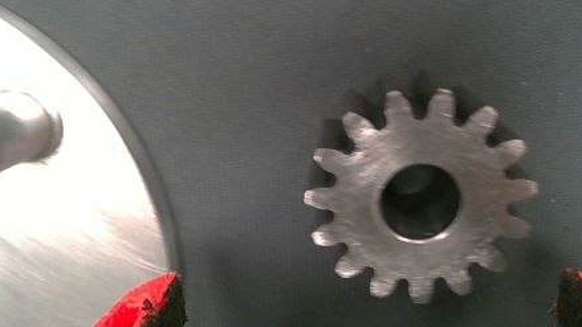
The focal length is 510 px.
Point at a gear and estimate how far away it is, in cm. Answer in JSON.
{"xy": [451, 151], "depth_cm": 9.3}
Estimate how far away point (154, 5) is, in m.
0.110
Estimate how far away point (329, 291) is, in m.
0.128
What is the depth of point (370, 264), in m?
0.100
